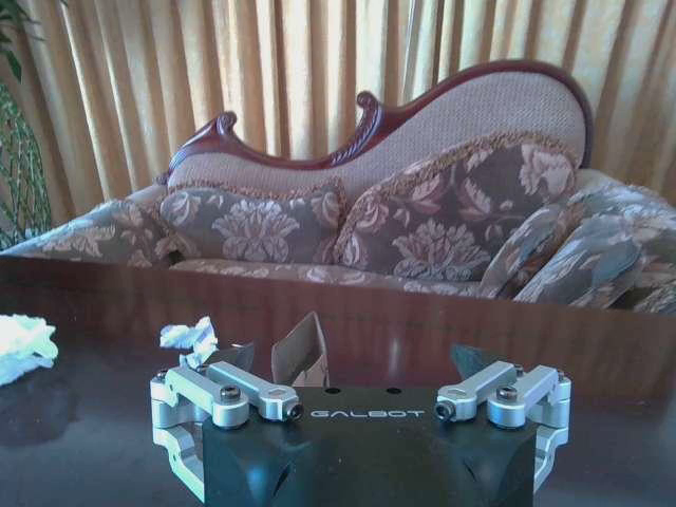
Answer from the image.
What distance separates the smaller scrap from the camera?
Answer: ~0.38 metres
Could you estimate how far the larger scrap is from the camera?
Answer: ~0.35 metres
